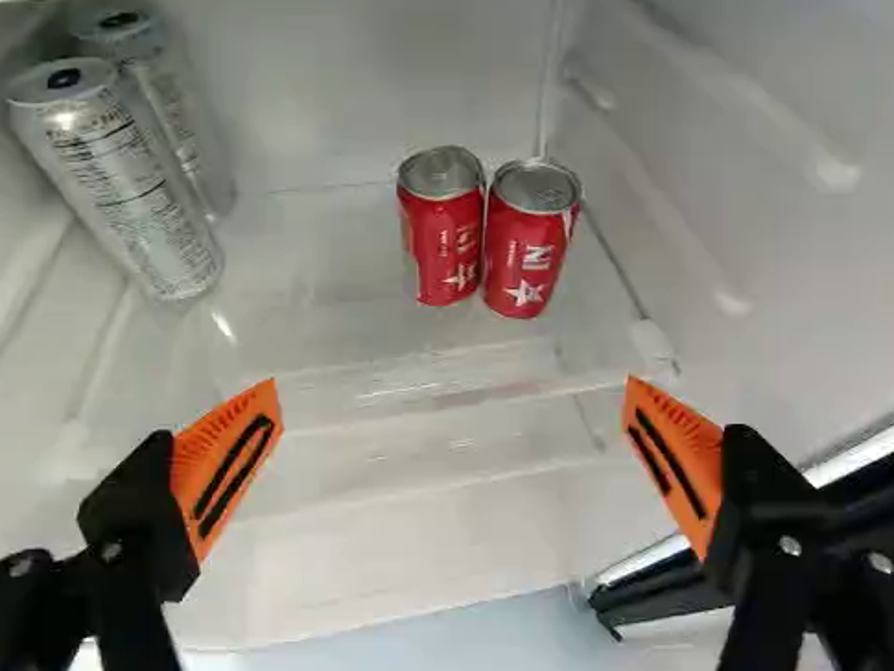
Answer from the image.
**How long would the red drink can located at (533, 203) be if I held it up to a ruler? A rough figure will do. Spell it out.**
Eleven centimetres.

**Tell me if the red drink can located at (533, 203) would slide into a 11 centimetres opening without touching the sides. True or false?**
True.

